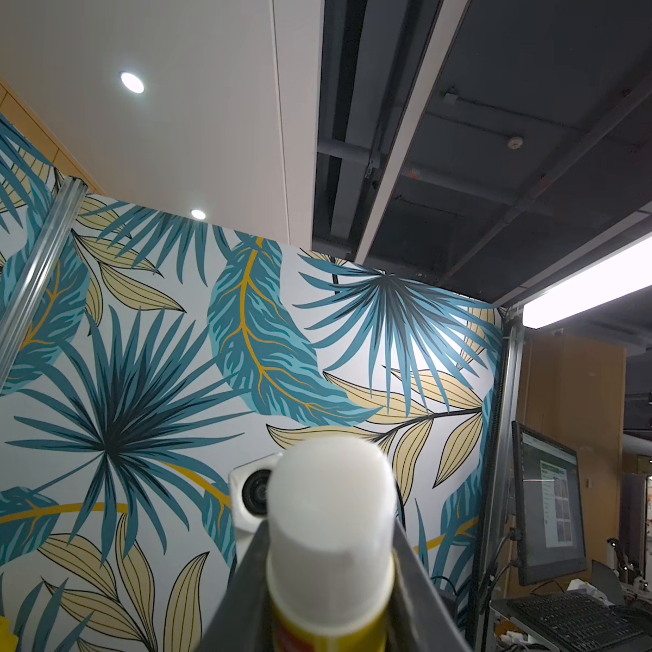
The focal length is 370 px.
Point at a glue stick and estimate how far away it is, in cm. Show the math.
Pixel: (330, 492)
Opposite edges: (269, 543), (391, 543)
Size in pixels = 391 - 269 = 122 px
Real size ≈ 2.1 cm
Depth = focal length * real size / size in pixels = 370 * 2.1 / 122 = 6.4 cm
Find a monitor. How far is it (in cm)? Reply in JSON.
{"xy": [551, 544], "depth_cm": 62.8}
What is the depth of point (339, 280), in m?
0.810
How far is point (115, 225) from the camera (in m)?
0.811
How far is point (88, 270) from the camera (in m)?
0.785
